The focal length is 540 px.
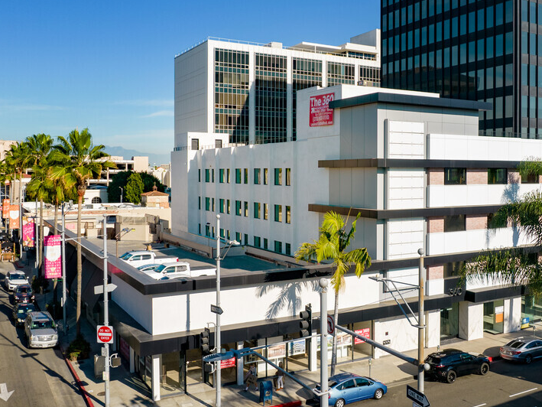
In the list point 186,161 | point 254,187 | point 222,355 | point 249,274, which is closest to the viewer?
point 222,355

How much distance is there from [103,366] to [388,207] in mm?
20269

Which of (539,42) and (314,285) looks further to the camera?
(539,42)

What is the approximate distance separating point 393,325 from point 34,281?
39655 mm

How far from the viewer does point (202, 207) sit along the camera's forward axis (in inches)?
2594

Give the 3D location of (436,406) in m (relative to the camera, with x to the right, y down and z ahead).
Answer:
(8.65, 10.64, 27.84)

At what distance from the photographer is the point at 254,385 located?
1218 inches

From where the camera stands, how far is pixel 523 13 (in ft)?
222

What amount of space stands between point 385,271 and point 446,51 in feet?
170

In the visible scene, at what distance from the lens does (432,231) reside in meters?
38.0

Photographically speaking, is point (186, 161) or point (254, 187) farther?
point (186, 161)

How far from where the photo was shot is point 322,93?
4232 centimetres

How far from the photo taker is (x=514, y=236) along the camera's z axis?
42.1m

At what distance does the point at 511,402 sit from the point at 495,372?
203 inches

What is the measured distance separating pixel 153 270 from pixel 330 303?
12308 mm

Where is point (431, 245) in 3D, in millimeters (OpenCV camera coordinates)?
(11479, 3039, 37971)

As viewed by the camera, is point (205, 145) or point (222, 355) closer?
point (222, 355)

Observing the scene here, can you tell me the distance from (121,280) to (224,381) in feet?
32.6

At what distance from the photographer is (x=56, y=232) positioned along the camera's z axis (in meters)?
54.9

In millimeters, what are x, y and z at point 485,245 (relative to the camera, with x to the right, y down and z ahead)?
(16561, 3219, 40694)

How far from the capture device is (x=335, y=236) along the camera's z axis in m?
29.1

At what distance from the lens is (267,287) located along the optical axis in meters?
32.4

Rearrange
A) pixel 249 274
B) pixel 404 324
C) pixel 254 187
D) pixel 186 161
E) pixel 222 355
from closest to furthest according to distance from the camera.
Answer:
pixel 222 355
pixel 249 274
pixel 404 324
pixel 254 187
pixel 186 161
